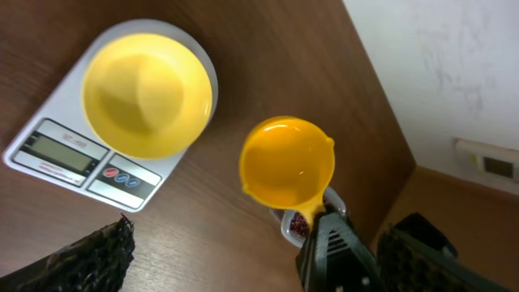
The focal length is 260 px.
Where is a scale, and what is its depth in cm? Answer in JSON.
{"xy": [57, 151], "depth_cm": 27.3}
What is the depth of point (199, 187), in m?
0.408
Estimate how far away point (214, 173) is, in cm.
41.6
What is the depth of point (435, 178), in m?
0.823
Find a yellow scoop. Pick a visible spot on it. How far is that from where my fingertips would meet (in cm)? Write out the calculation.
Where the fingertips would meet: pixel (257, 239), depth ≈ 9.5 cm
Yellow scoop: pixel (287, 159), depth ≈ 19.5 cm
Ahead = object depth − fingertip depth = 19.5 − 9.5 = 10.0 cm
Right of the fingertips ≈ 2.1 cm
Down from the fingertips ≈ -2.4 cm
Straight-line distance = √(ahead² + right² + down²) = √(10.0² + 2.1² + (-2.4)²) = 10.5 cm
